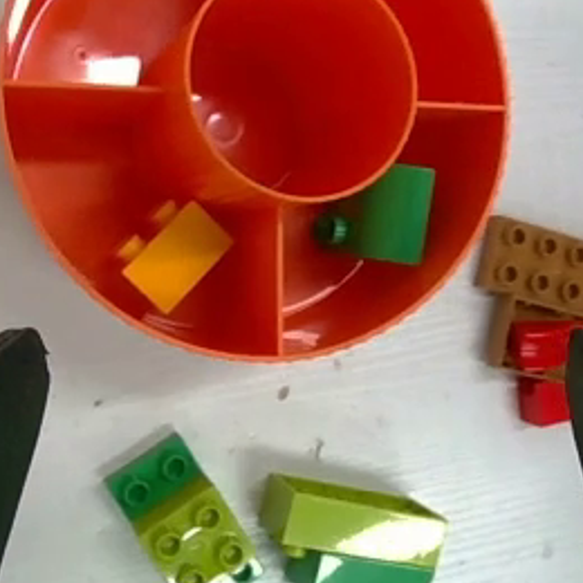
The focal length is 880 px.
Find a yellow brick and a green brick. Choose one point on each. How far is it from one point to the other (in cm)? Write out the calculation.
Yellow brick: pixel (189, 245), depth ≈ 27.0 cm
Green brick: pixel (164, 469), depth ≈ 31.5 cm
Difference in the image plane ≈ 8.2 cm
Depth difference = 31.5 - 27.0 = 4.5 cm
Total distance = sqrt(difference in the image plane^2 + depth difference^2) = sqrt(8.2^2 + 4.5^2) = 9.4 cm
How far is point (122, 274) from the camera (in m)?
0.272
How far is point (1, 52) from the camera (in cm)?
21.9
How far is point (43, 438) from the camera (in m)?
0.313
